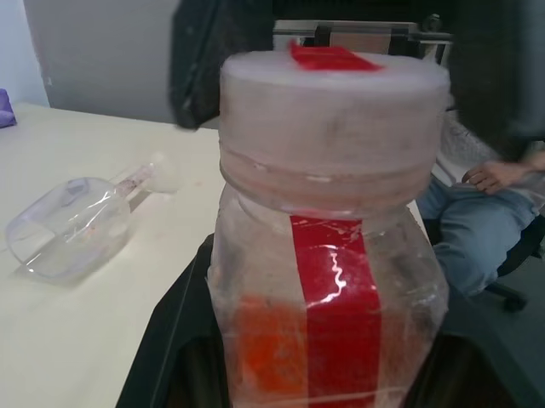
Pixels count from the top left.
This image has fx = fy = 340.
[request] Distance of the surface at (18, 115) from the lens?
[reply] 641 mm.
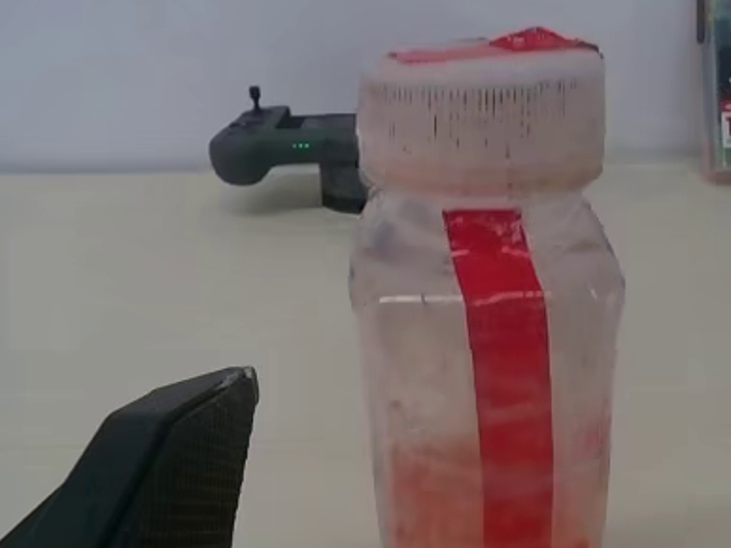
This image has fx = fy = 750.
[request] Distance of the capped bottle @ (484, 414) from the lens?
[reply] 109 mm.
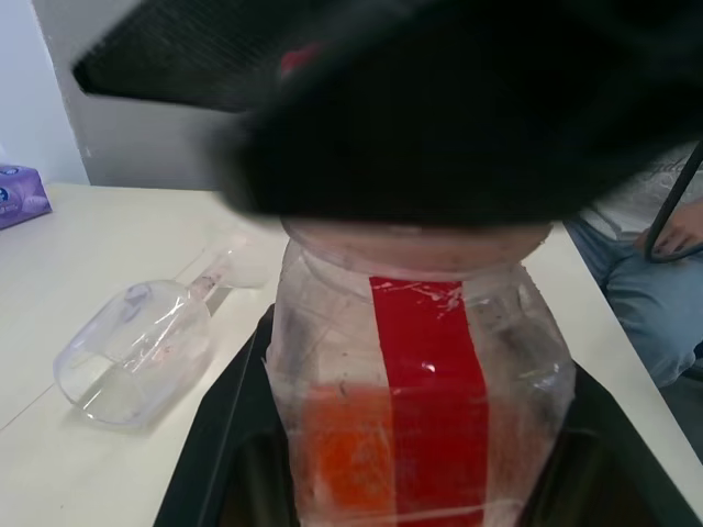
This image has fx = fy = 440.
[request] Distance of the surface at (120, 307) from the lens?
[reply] 264 mm.
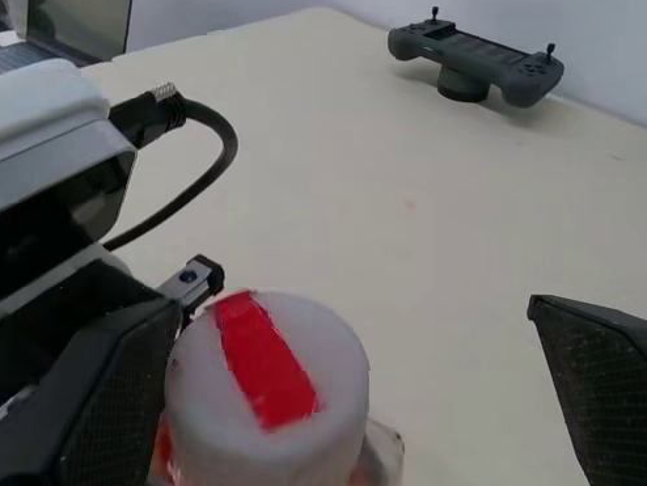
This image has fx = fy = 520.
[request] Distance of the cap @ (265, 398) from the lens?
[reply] 95 mm.
